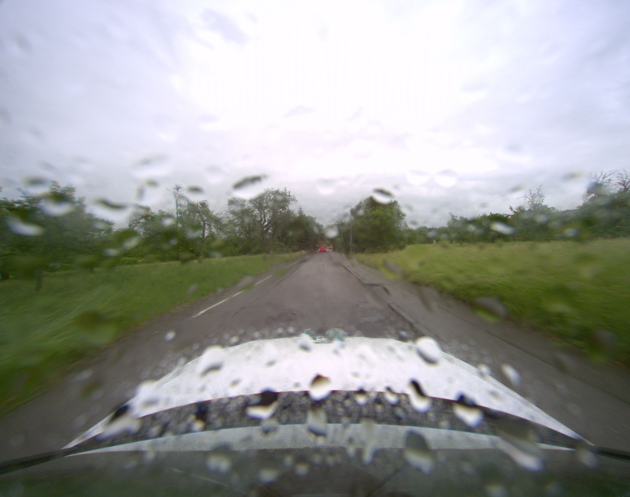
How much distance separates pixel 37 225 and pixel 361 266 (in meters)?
15.3

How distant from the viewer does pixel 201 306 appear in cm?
662

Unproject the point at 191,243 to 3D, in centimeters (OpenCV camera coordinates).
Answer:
(-905, -25, 1671)

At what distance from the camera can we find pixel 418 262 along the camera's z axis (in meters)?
9.52

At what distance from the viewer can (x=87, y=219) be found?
30.1 feet

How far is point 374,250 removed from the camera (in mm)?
27877

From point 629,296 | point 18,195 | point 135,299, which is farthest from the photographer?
point 18,195

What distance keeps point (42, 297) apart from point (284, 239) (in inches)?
1647

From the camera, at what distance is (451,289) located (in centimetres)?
650

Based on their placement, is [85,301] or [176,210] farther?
[176,210]

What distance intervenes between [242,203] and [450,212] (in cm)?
5130

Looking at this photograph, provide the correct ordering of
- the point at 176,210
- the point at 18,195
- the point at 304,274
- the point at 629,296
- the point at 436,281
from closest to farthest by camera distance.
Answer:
the point at 629,296
the point at 436,281
the point at 18,195
the point at 304,274
the point at 176,210

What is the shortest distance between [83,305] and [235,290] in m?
4.55

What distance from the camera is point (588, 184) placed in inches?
842

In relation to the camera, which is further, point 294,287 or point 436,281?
point 294,287

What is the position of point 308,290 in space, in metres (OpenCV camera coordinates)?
(-0.39, 1.58, 8.67)

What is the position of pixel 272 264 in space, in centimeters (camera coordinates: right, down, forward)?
(-405, 148, 2027)

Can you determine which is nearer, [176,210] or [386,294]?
[386,294]

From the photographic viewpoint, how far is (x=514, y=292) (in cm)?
444

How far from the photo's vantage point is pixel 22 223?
22.8 ft

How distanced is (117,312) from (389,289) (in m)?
7.08

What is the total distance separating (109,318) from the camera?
14.0ft

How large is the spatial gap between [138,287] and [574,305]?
1012cm
